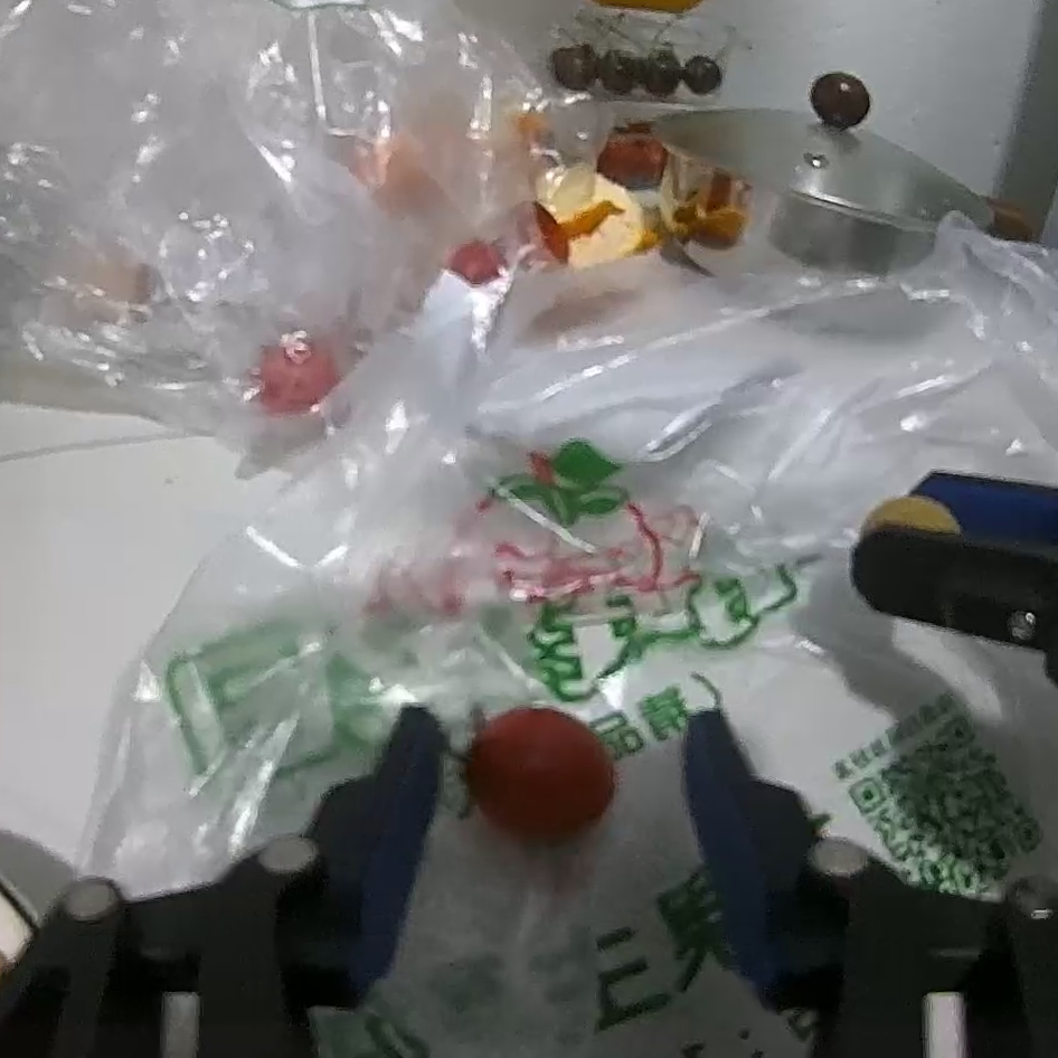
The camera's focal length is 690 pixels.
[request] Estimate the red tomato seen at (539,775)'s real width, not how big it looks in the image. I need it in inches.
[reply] Best guess: 1.1 inches.
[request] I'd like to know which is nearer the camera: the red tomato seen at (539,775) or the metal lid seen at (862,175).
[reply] The red tomato, it seems.
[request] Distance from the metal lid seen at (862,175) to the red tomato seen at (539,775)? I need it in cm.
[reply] They're about 29.2 centimeters apart.
